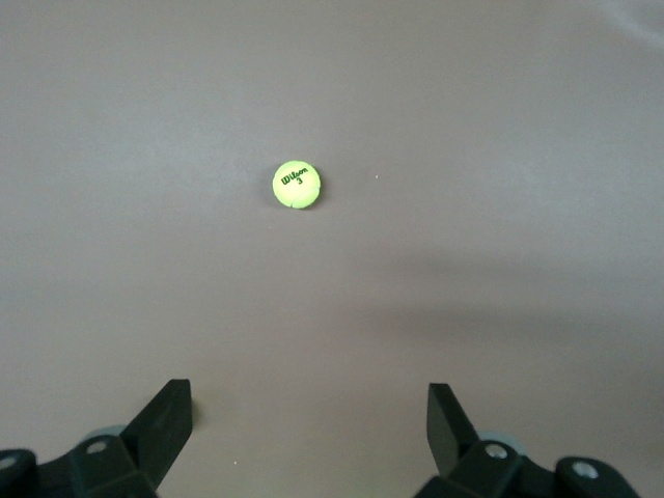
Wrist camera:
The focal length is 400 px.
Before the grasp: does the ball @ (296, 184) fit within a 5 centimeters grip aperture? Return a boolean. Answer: false
